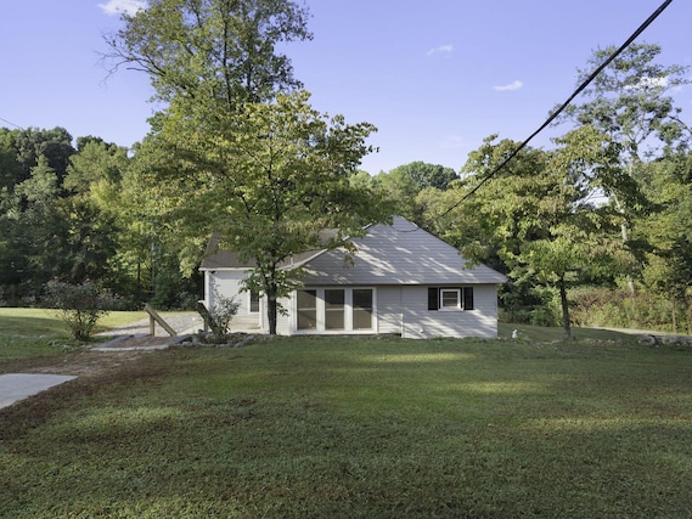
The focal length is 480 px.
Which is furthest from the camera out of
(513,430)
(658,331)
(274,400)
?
(658,331)

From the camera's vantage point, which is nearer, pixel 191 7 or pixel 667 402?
pixel 667 402

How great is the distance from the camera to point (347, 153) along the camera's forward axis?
13947mm

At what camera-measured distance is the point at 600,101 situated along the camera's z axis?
3078 centimetres

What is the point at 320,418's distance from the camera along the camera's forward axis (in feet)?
16.7

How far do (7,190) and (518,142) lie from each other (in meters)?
44.8

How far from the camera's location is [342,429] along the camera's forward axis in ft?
15.4

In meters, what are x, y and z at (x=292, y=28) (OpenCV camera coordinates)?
(-2.51, -10.80, 22.25)

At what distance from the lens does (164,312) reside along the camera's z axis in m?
27.0

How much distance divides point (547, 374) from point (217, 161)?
10109 millimetres

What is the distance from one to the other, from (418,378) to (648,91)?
101ft

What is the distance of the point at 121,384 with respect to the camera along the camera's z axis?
22.8 feet

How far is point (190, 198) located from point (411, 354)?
799cm

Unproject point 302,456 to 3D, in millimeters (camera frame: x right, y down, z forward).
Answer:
(-367, 1647, 3982)

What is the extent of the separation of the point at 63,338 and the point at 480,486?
12.5 metres

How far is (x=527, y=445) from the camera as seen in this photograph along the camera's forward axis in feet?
14.0

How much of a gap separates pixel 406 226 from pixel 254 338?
795 cm

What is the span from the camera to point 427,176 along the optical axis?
73.2 meters

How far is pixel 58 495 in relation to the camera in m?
3.27

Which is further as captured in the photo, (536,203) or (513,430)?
(536,203)

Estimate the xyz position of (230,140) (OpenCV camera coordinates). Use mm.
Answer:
(-3230, -3330, 13267)

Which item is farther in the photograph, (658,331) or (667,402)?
(658,331)

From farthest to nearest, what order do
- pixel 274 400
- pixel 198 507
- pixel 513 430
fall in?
pixel 274 400 > pixel 513 430 > pixel 198 507
